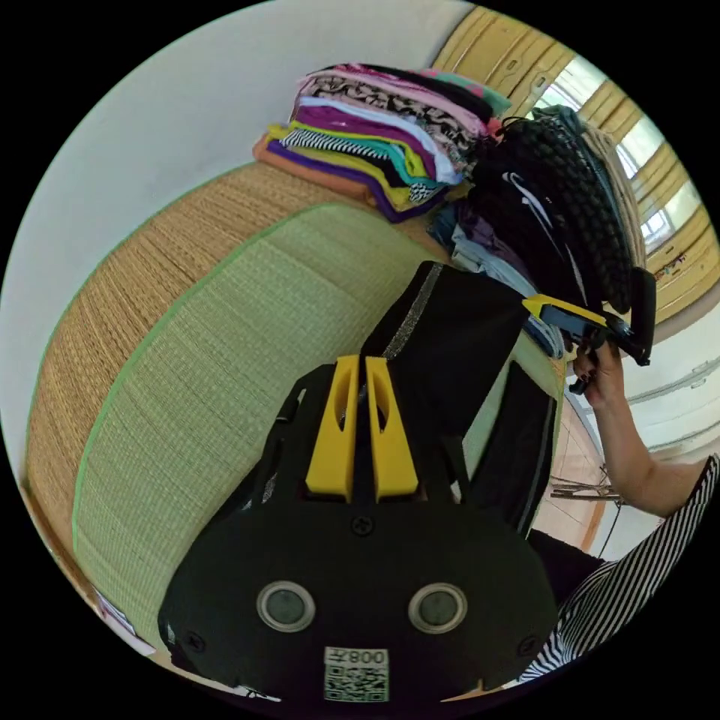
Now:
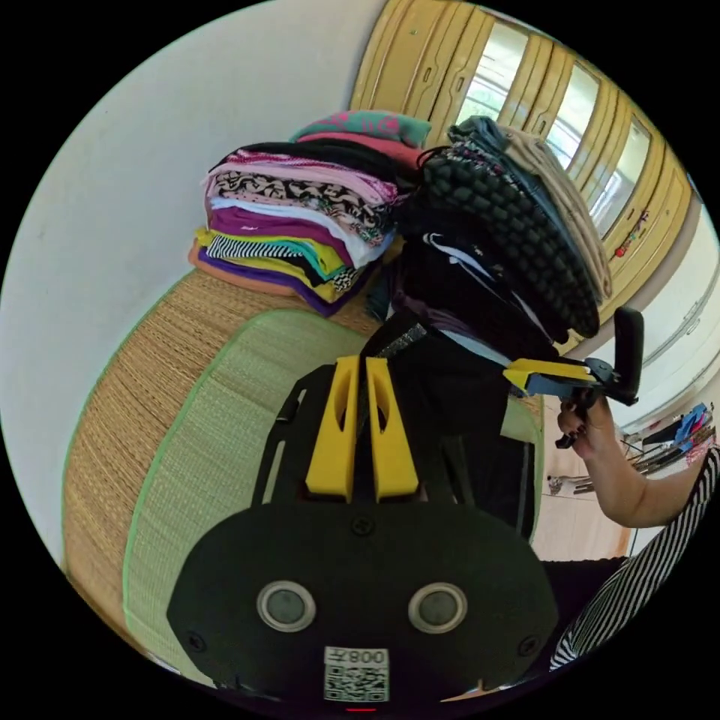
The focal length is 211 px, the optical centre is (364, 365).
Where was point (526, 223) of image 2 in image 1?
[590, 189]
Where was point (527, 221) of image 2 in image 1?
[590, 189]
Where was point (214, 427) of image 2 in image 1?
[256, 284]
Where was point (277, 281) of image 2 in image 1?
[352, 178]
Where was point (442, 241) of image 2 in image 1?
[519, 181]
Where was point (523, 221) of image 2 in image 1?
[587, 187]
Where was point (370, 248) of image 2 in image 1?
[453, 170]
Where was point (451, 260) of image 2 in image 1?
[523, 200]
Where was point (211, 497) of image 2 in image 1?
[229, 360]
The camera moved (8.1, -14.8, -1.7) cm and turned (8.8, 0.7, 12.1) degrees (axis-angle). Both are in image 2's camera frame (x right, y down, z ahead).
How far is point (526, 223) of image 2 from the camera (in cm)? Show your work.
Match in image 1: (590, 189)
Lens distortion: too large to triangulate
Depth ≈ 21.2 cm
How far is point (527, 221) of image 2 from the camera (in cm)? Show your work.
Match in image 1: (590, 189)
Lens distortion: too large to triangulate
Depth ≈ 21.0 cm
